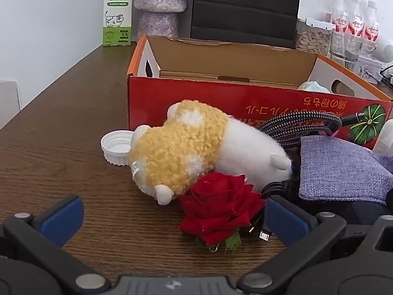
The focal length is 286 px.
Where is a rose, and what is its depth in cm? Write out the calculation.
Position in the image: (222, 208)
Endpoints: (194, 184), (238, 231)
Size in pixels = √((238 − 194)² + (231 − 184)²) = 64 px
True size ≈ 4.5 cm
Depth = focal length × true size / size in pixels = 286 × 4.5 / 64 = 20.1 cm
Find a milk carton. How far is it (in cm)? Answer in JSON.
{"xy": [118, 1], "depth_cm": 65.2}
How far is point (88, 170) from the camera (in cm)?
25.8
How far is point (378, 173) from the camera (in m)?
0.185
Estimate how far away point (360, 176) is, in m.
0.188
